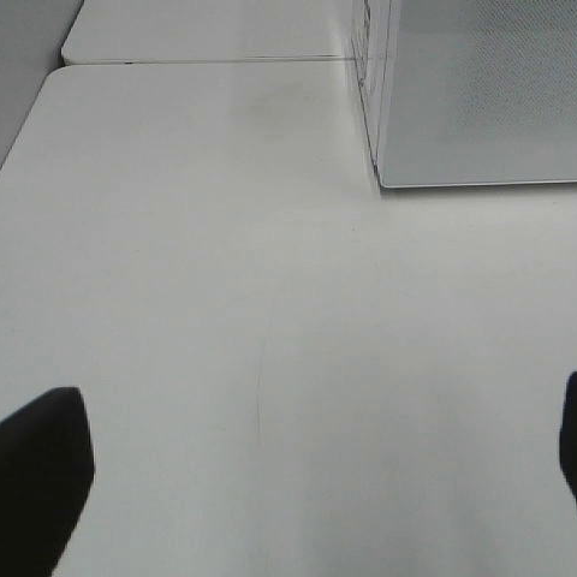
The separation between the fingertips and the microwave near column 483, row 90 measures 39 centimetres.
